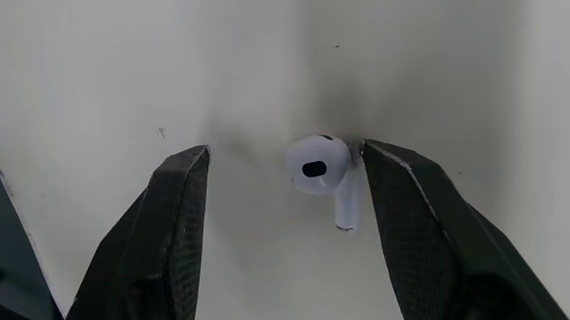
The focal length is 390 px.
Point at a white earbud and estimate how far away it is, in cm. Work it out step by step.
Pixel: (323, 167)
Opposite edges: (297, 142), (361, 203)
Apparent size = √((361 − 297)² + (203 − 142)²) = 88 px
Actual size ≈ 2.4 cm
Distance from the camera = focal length × actual size ÷ apparent size = 390 × 2.4 ÷ 88 = 10.6 cm
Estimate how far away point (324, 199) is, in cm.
10.6
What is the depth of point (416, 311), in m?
0.072
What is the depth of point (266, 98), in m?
0.100
